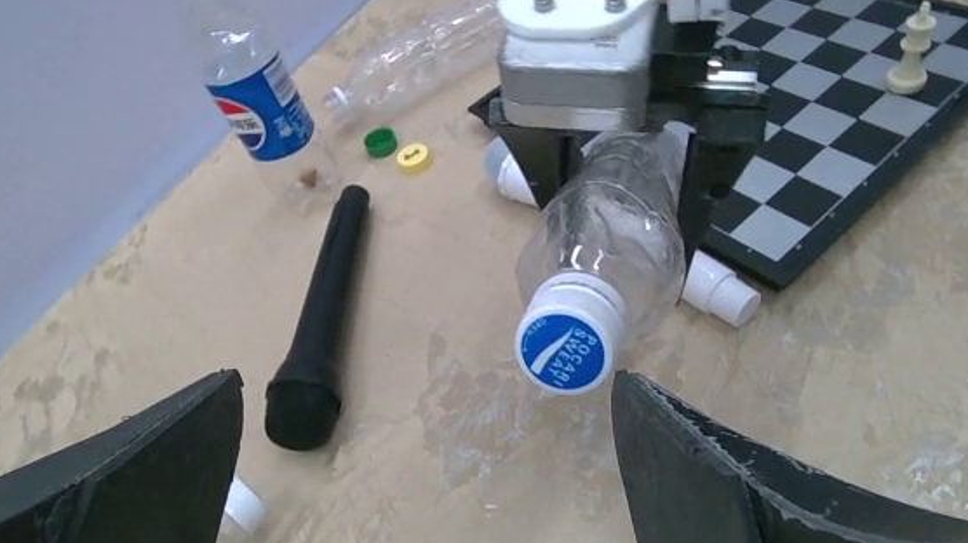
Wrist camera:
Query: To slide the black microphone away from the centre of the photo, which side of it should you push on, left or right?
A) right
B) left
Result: A
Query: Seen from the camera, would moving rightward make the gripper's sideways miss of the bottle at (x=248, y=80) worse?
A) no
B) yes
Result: B
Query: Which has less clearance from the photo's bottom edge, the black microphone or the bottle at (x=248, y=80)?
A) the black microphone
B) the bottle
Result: A
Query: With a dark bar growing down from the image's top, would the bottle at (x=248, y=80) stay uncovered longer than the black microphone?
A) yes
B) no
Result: B
